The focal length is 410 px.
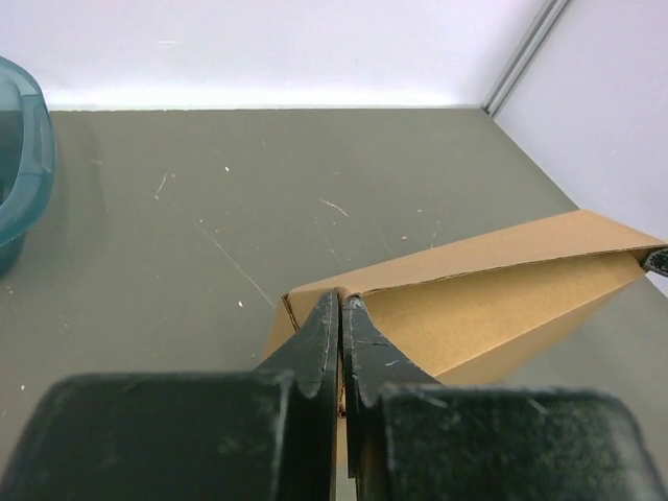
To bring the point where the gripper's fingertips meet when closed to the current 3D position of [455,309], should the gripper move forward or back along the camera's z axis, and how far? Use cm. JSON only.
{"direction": "forward", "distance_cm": 4.9}

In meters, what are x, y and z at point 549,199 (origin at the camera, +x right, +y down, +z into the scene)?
(0.344, -0.084, 0.663)

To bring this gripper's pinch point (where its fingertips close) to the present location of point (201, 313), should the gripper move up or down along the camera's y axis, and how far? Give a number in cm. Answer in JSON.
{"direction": "down", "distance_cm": 3.6}

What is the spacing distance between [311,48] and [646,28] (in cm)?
50.3

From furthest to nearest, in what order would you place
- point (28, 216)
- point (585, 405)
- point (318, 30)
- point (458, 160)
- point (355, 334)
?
point (458, 160), point (318, 30), point (28, 216), point (355, 334), point (585, 405)

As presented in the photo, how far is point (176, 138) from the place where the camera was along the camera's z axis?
49.5 centimetres

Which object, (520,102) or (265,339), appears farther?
(520,102)

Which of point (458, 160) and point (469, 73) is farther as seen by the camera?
point (469, 73)

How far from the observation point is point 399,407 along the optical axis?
1.29 inches

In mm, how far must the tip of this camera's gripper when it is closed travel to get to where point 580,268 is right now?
181

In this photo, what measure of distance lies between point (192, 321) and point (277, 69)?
1.309 ft

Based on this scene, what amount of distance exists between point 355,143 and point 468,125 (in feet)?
0.867

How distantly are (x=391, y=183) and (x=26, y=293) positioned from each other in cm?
42.4

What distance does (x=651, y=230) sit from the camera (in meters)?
0.636

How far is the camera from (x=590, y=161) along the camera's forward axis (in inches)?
27.75

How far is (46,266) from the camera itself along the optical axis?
347mm

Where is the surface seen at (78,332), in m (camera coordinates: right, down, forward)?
(-0.207, 0.065, 0.321)

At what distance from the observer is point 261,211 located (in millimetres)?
460

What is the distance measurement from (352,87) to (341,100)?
2.8 cm

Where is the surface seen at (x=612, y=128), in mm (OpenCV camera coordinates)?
(451, -202, 666)

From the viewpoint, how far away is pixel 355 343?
96 mm

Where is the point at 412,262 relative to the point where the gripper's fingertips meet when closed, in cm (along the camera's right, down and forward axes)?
(3.3, -1.4, 3.8)

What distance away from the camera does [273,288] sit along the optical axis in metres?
0.401

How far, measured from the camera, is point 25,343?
30.5 centimetres

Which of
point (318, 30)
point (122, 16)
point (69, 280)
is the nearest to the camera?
point (69, 280)

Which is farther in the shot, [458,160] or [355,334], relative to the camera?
[458,160]

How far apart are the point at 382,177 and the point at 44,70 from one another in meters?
0.422
